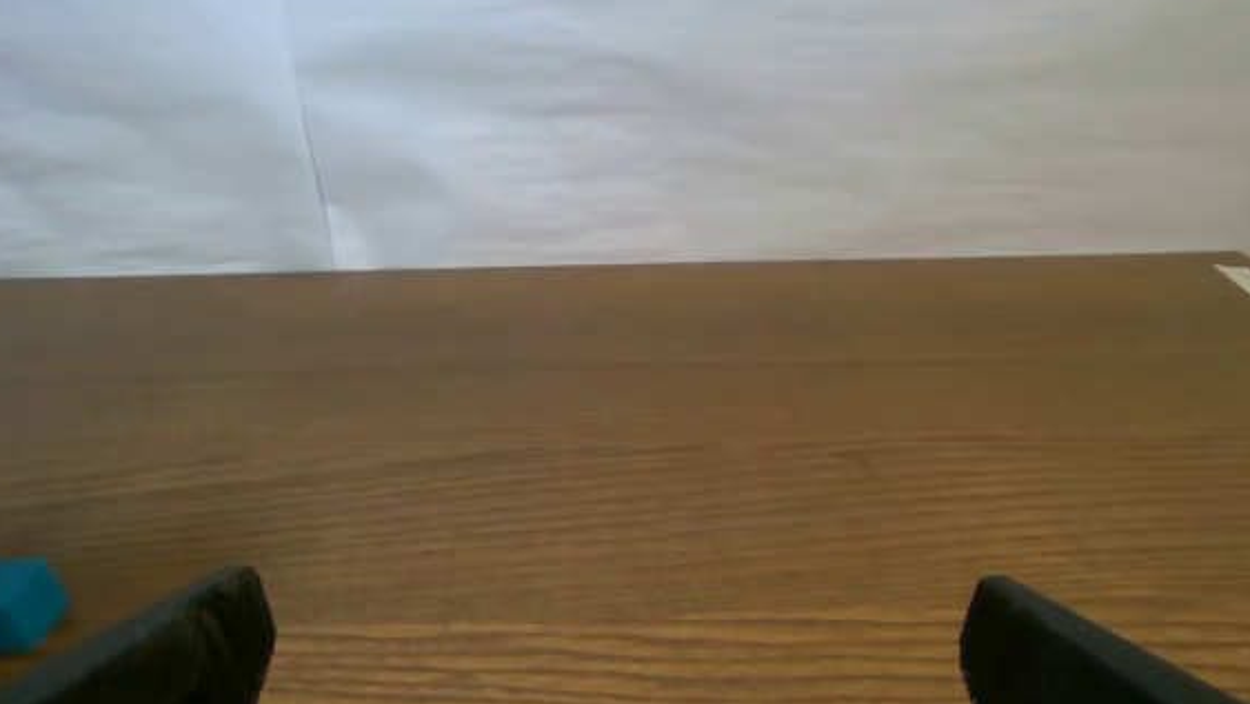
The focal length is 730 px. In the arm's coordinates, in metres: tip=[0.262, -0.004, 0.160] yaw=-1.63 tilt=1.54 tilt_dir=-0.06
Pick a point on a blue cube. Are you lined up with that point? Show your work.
Blue cube: pixel (5, 607)
Spot straight below the gripper: below the picture
Gap right in the picture ≈ -0.250 m
Gap up in the picture ≈ 0.132 m
Picture right, in the arm's axes = (cos(yaw), sin(yaw)) = (cos(-1.63), sin(-1.63)) = (-0.059, -0.998)
Picture up, in the arm's axes = (-sin(yaw), cos(yaw)) = (0.998, -0.059)
Move = gap right * picture right + gap up * picture up = -0.250 * (-0.059, -0.998) + 0.132 * (0.998, -0.059) = (0.146, 0.242) m
New position = tip + move = (0.262, -0.004) + (0.146, 0.242) = (0.408, 0.238) m
Length of the move = sqrt(0.146^2 + 0.242^2) = 0.283 m
Lined up (within 0.02 m)? 0.283 >= 0.02, so no
